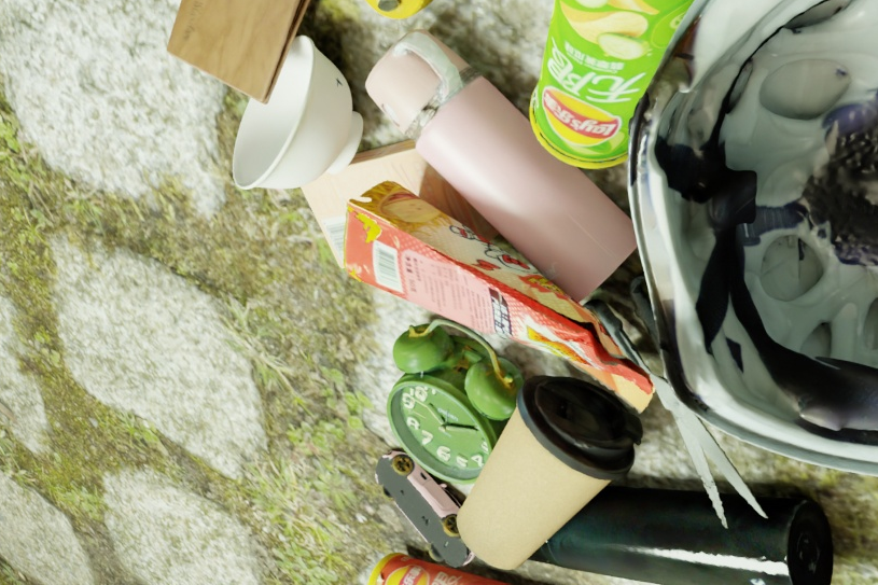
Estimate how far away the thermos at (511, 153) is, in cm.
62.7
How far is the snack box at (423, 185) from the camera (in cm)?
74.2
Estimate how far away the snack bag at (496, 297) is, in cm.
62.8
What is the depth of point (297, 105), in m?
0.687
